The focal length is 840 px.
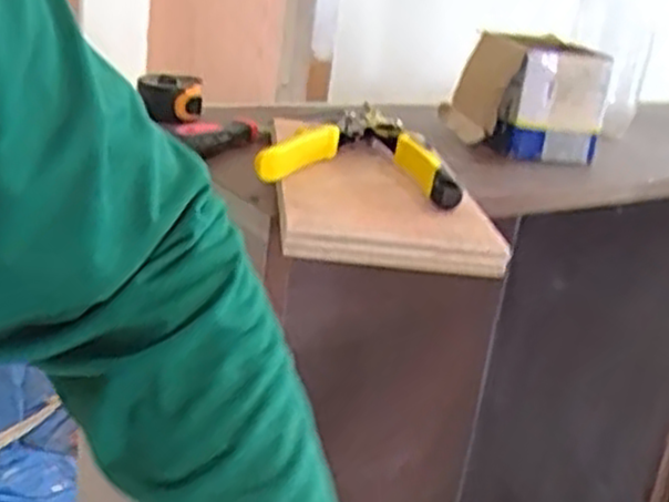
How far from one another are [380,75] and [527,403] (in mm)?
568

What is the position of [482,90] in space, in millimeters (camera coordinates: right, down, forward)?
(149, -162, 848)

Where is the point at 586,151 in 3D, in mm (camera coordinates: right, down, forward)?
(246, -97, 820)

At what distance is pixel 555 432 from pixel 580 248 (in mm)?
306

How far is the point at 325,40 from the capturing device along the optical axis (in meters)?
1.275

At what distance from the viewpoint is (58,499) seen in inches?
71.37

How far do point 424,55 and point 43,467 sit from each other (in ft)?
4.125

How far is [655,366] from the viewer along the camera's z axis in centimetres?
108.8

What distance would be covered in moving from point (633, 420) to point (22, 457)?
139.8cm

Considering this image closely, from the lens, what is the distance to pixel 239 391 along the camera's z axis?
1.247 feet

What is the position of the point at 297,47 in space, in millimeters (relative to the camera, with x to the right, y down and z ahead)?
(-59, -322, 1334)

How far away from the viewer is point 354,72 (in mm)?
1394

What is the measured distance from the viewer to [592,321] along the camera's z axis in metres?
1.136

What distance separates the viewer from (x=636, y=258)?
1.040m

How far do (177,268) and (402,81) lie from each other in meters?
1.032

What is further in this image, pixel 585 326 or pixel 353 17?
pixel 353 17

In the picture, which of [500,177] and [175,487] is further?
[500,177]

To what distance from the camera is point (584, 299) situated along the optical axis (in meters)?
1.124

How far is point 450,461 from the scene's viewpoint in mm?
1245

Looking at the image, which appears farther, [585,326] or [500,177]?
[585,326]

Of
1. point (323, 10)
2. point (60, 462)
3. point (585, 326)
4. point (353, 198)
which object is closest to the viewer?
point (353, 198)

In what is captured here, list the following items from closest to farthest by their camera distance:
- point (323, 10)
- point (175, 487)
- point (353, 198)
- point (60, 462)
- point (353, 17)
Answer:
point (175, 487), point (353, 198), point (323, 10), point (353, 17), point (60, 462)

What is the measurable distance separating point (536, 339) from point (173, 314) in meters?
0.910
